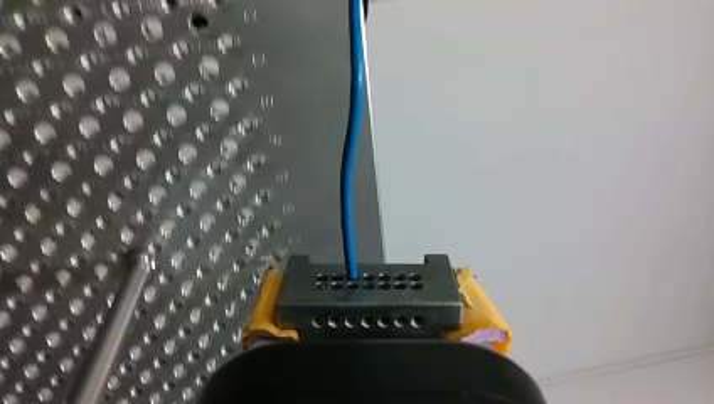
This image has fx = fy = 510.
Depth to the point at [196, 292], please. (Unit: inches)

11.3 in

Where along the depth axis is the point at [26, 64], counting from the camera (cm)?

22.0 cm

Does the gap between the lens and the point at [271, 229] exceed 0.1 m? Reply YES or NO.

YES

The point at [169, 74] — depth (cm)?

23.1 cm

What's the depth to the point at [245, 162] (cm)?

25.5 cm

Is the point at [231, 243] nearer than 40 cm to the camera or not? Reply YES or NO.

YES

